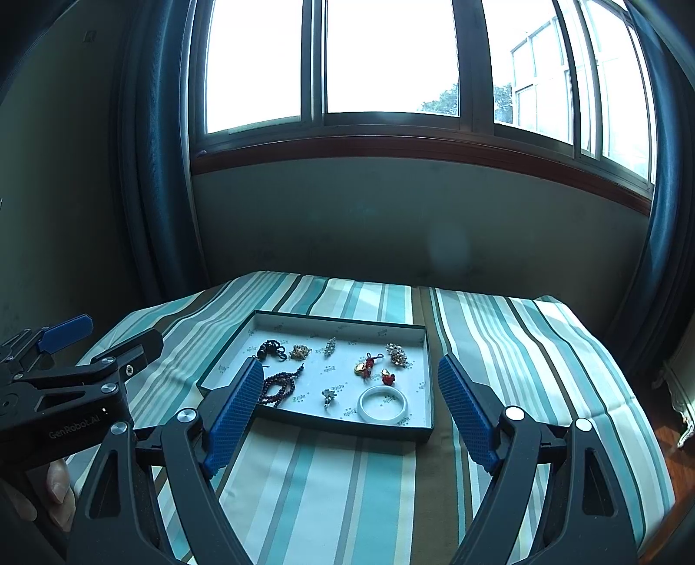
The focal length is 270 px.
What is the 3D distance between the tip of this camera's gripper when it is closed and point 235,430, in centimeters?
6.7

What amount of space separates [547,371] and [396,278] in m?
0.63

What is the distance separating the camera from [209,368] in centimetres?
35.9

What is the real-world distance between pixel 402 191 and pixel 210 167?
733 mm

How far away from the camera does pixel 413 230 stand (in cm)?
84.7

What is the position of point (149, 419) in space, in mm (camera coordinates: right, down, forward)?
(-313, 199, 288)

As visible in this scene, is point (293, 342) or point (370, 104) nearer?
point (293, 342)

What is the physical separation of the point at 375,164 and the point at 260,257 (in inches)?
22.04

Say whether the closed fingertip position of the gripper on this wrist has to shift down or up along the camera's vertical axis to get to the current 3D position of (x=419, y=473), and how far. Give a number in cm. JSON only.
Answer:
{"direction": "down", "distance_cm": 17.8}

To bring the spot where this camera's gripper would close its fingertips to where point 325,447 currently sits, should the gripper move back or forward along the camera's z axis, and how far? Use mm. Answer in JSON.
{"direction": "forward", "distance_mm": 160}

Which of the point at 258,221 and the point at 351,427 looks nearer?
the point at 351,427

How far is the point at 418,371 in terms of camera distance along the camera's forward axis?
40.4 cm

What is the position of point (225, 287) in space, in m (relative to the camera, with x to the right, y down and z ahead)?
(-0.359, -0.011, 0.707)

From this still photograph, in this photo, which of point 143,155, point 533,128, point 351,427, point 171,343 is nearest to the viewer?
point 351,427

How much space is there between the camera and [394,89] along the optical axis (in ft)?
2.49

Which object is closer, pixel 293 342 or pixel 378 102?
pixel 293 342

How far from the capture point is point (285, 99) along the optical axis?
79.9cm

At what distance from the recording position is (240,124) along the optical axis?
34.02 inches

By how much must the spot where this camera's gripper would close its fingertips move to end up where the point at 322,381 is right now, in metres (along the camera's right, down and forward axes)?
(-0.043, 0.102, 0.260)

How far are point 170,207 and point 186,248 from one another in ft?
0.58

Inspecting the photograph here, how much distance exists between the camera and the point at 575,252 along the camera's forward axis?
0.74m

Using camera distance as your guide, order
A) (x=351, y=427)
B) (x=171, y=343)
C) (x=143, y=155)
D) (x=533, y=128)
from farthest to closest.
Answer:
(x=533, y=128), (x=143, y=155), (x=171, y=343), (x=351, y=427)

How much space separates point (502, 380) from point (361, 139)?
0.75 metres

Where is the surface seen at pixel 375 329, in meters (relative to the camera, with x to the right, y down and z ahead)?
(0.046, 0.068, 0.471)

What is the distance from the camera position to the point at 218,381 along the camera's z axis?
14.74 inches

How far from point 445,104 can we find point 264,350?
98.0 centimetres

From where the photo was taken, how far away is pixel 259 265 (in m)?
1.02
